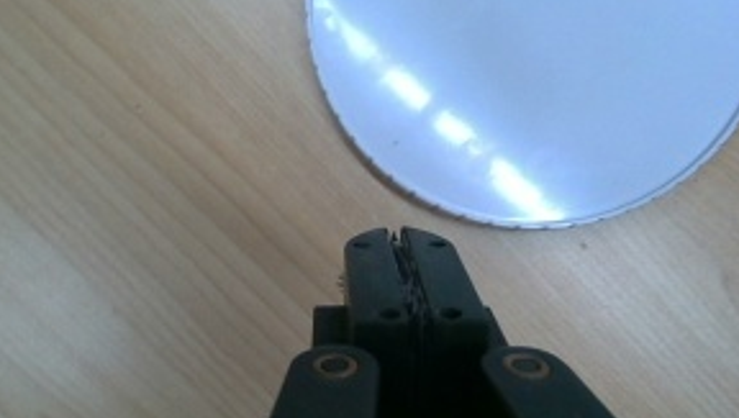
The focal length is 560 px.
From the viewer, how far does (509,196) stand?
0.684 ft

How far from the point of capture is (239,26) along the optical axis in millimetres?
225

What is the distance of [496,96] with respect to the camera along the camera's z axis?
21.1cm

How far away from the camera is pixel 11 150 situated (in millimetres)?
226

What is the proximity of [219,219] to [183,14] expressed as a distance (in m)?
0.084

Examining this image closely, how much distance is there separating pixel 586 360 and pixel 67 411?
21.1 cm

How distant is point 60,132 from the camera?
22.5cm

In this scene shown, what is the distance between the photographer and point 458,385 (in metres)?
0.081

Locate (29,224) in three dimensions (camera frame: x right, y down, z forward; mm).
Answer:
(-141, 6, 225)

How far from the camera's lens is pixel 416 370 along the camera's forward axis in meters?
0.082

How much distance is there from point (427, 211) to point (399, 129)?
3.4 centimetres

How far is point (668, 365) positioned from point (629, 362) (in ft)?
0.048

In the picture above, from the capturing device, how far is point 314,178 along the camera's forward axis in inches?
8.72

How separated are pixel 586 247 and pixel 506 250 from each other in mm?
30

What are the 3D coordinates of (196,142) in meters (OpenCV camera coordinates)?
(-0.070, -0.027, 0.224)

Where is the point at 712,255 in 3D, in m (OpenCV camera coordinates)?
(0.130, 0.018, 0.216)

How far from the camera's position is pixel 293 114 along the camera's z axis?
0.223 metres

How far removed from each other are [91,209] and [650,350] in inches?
9.02
